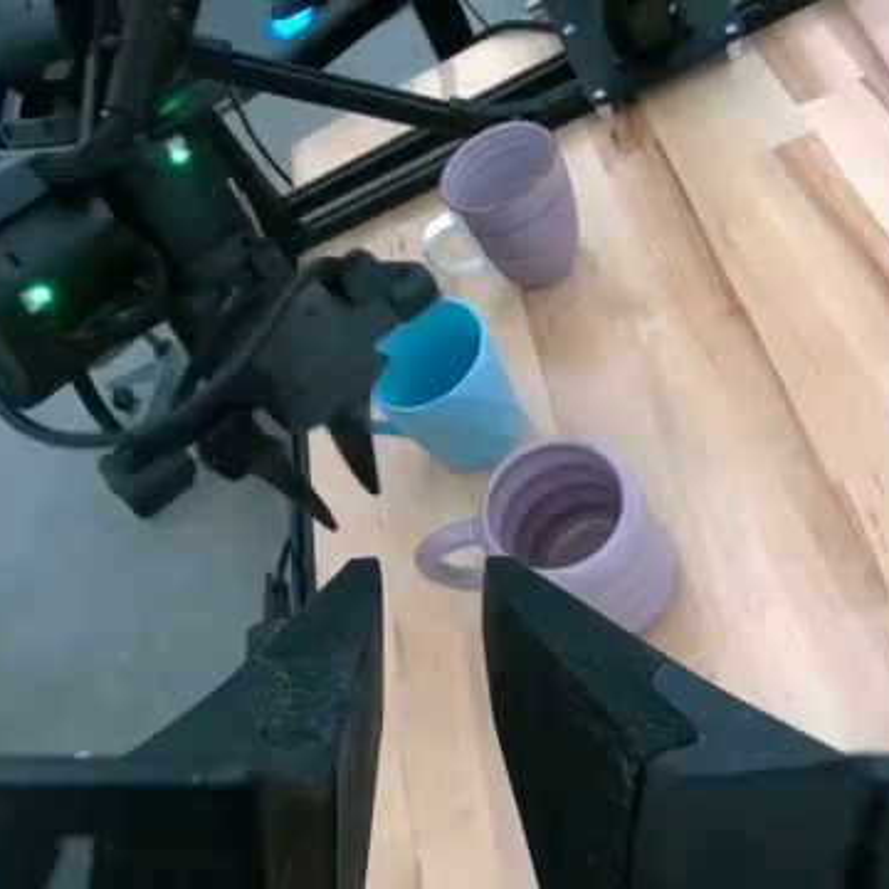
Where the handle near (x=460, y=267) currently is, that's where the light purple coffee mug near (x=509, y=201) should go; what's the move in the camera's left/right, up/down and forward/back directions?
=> Left: 2.4 cm, down: 2.7 cm and forward: 8.1 cm
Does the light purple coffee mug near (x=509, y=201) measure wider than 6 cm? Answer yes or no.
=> Yes
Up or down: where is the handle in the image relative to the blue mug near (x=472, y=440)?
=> Up
